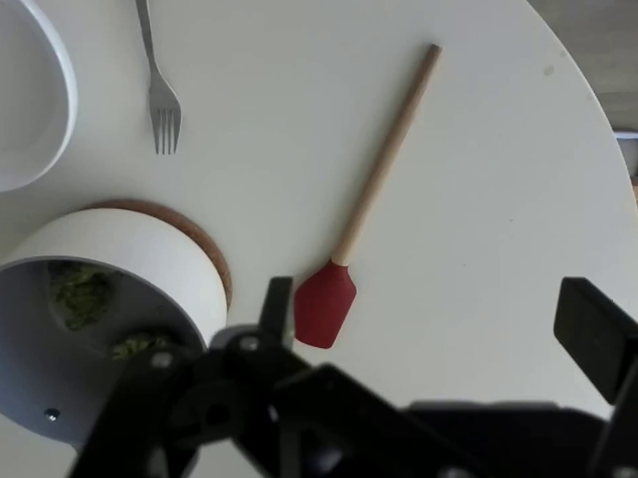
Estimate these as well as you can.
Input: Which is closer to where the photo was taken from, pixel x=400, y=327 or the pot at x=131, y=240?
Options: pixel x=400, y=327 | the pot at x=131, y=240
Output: the pot at x=131, y=240
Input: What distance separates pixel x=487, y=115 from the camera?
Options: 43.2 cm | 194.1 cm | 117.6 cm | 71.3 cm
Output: 43.2 cm
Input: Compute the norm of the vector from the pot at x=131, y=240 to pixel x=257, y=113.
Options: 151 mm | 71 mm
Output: 151 mm
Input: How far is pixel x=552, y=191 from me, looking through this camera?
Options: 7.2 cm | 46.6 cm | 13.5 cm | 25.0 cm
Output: 46.6 cm
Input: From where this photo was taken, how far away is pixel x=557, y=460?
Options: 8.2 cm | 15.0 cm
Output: 8.2 cm
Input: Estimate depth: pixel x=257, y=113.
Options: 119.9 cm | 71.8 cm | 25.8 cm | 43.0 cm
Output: 43.0 cm
